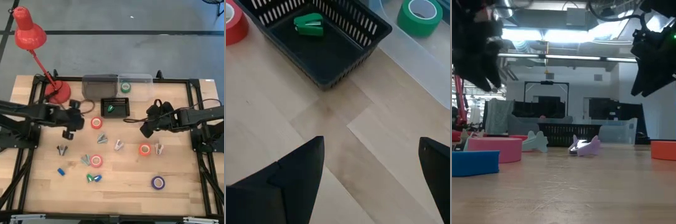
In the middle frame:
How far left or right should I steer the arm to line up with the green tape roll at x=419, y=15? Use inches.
right by 3.4 in

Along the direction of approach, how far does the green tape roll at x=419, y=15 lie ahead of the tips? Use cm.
23.8 cm

